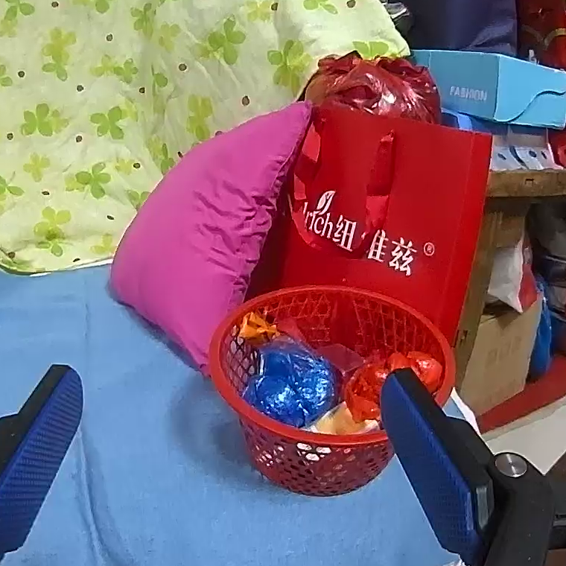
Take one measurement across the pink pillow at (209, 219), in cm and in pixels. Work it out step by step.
True span ≈ 35.6 cm
Opposite edges: (151, 323), (270, 113)
Span in the image = sqrt((270 - 151)^2 + (323 - 113)^2) = 241 px
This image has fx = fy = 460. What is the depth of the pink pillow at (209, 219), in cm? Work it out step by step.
Depth = focal length * true span / span in the image = 460 * 35.6 / 241 = 68.0 cm
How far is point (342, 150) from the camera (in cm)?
56.9
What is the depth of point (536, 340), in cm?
100.1
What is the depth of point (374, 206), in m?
0.512
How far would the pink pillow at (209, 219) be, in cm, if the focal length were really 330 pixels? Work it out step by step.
Depth = focal length * true span / span in the image = 330 * 35.6 / 241 = 48.7 cm
